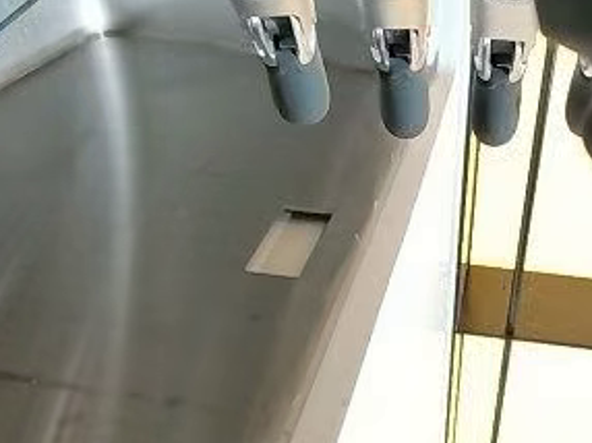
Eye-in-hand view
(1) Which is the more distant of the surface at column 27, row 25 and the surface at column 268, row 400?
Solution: It would be the surface at column 27, row 25.
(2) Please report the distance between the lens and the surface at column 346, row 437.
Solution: The depth is 21.6 cm.
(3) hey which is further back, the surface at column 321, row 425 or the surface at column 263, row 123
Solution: My answer is the surface at column 263, row 123.
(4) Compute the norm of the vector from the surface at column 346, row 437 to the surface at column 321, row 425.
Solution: Straight line: 1.2 cm.
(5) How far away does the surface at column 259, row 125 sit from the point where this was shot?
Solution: About 40.5 cm.
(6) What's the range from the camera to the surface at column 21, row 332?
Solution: That's 27.1 cm.
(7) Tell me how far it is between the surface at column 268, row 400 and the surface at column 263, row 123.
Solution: Roughly 21.8 cm.
